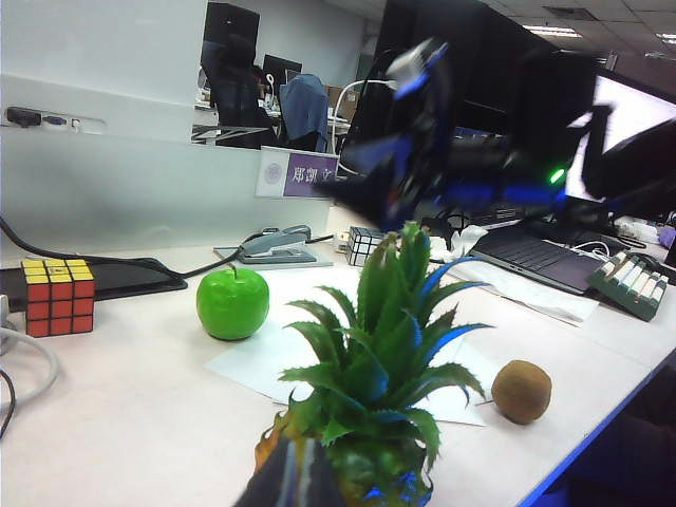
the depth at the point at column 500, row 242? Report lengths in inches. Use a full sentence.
The picture puts the point at column 500, row 242 at a depth of 44.7 in.
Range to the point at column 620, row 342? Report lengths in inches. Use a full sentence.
From the look of it, the point at column 620, row 342 is 29.8 in from the camera.
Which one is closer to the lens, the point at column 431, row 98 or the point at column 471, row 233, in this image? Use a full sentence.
In the depth comparison of the point at column 431, row 98 and the point at column 471, row 233, the closer one is the point at column 431, row 98.
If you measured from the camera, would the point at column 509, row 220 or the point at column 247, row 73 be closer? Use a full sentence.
In the depth comparison of the point at column 509, row 220 and the point at column 247, row 73, the closer one is the point at column 509, row 220.
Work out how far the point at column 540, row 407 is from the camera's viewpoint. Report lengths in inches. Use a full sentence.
Relative to the camera, the point at column 540, row 407 sits at a depth of 18.4 in.
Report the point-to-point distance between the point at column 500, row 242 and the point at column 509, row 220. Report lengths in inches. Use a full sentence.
As the crow flies, the point at column 500, row 242 to the point at column 509, row 220 is 2.8 in.
